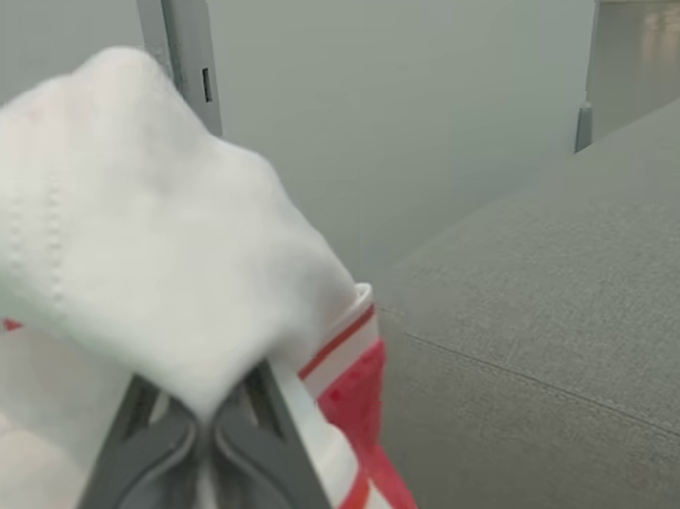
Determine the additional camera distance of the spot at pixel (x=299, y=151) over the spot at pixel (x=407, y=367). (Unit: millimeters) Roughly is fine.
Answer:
about 310mm
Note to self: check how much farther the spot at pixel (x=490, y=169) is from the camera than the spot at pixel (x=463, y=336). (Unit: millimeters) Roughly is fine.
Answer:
about 690mm
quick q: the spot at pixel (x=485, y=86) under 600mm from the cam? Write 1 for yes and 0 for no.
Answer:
0
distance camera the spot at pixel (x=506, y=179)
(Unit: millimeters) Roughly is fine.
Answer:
about 1243mm
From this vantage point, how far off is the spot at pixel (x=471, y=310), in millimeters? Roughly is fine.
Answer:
about 522mm
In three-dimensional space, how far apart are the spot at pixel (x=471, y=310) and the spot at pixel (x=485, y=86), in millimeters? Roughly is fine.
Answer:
about 671mm
